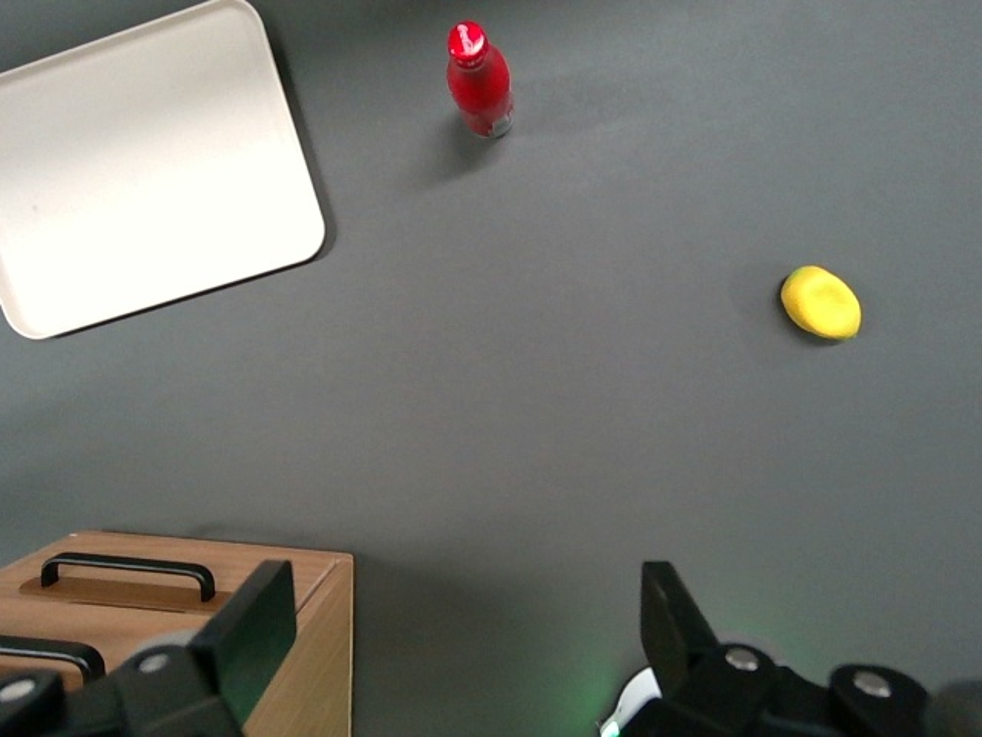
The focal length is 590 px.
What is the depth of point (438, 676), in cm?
69.9
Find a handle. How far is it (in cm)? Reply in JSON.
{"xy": [72, 559], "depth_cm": 56.3}
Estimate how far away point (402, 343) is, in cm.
64.4
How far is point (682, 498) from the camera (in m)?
0.649
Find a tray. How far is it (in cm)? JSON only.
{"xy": [155, 177], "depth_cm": 63.1}
